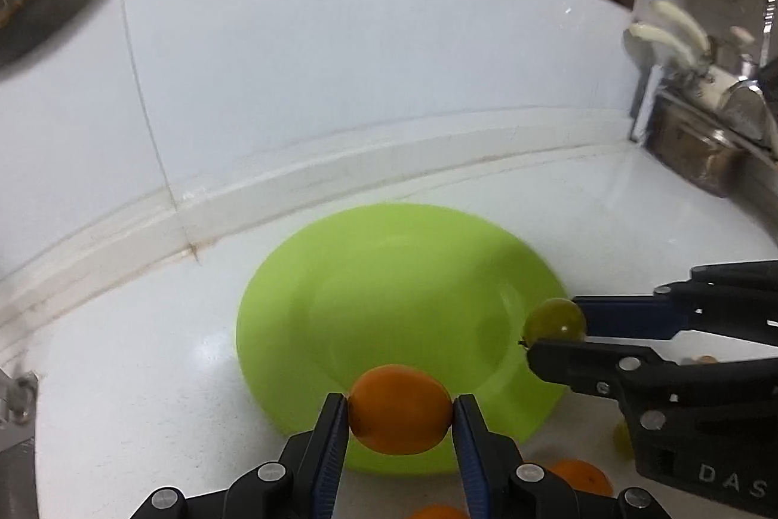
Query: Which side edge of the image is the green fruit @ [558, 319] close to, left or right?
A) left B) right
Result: B
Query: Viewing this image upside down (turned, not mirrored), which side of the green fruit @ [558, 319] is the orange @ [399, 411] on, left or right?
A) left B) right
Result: B
